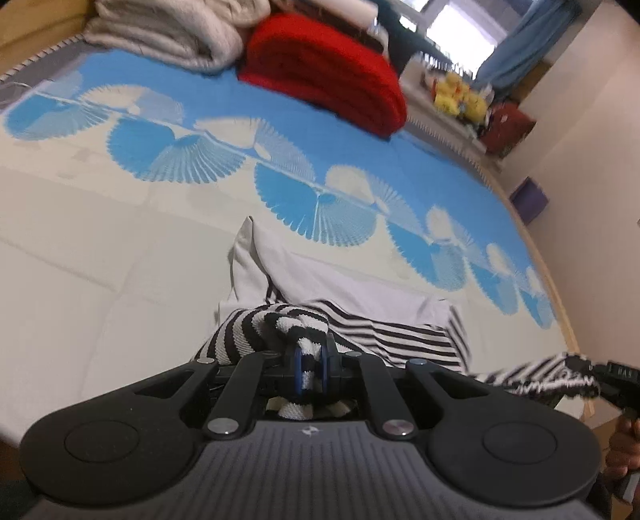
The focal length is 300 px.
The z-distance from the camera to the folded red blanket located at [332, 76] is seven hundred sixty-eight millimetres.
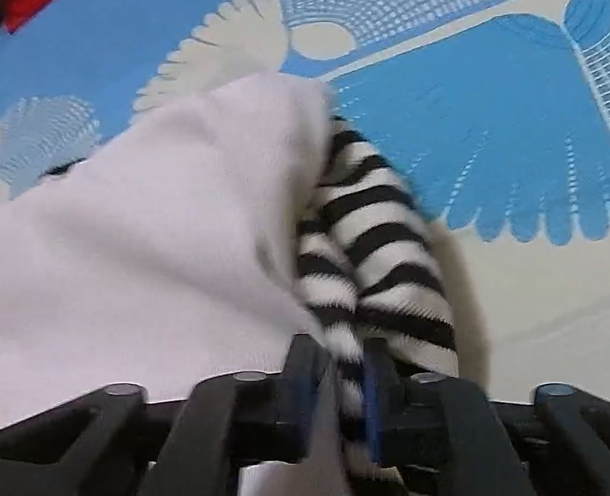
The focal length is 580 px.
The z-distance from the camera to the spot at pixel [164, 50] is four hundred thirty-nine millimetres.
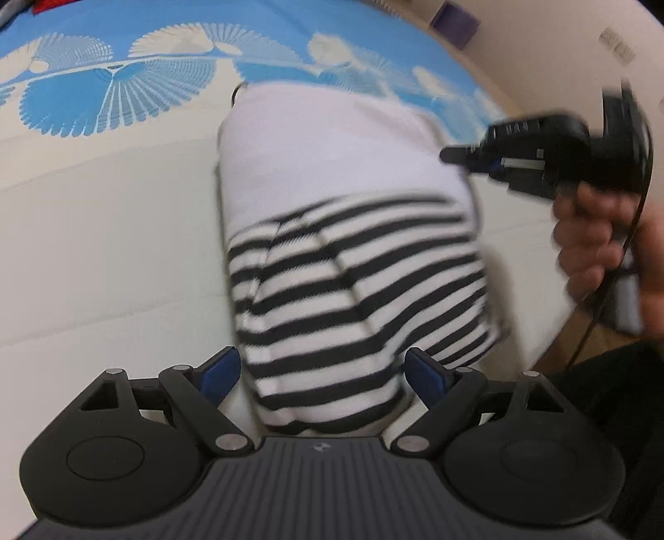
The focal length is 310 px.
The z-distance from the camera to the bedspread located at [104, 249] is one hundred eighty-two millimetres.
